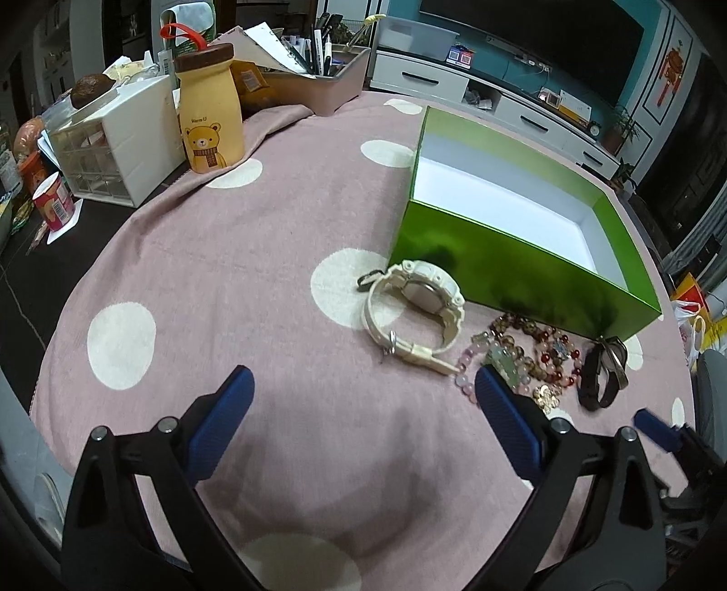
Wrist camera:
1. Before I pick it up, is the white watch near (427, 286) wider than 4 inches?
No
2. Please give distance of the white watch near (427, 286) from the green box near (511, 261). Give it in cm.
I'd say 6.0 centimetres.
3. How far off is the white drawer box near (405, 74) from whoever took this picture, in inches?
Looks like 53.4 inches.
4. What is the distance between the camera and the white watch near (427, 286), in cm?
The camera is 17.0 centimetres from the white watch near (427, 286).
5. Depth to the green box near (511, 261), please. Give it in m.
Depth: 0.165 metres.
